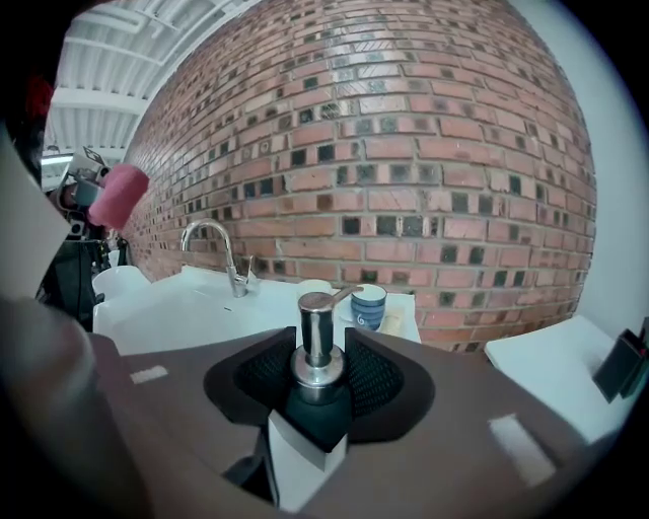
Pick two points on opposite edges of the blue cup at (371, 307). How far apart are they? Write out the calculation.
Real size ≈ 6.9 cm
Edges: (350, 303), (383, 310)
Size in pixels = sqrt((383 - 350)^2 + (310 - 303)^2) = 34 px
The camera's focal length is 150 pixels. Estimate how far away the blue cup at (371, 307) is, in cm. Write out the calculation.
Distance from the camera = focal length * real size / size in pixels = 150 * 6.9 / 34 = 30.4 cm
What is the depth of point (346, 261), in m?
0.397
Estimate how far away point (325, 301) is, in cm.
7.9
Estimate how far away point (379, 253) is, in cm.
36.5
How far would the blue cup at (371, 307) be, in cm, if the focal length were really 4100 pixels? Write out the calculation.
Distance from the camera = focal length * real size / size in pixels = 4100 * 6.9 / 34 = 832.1 cm
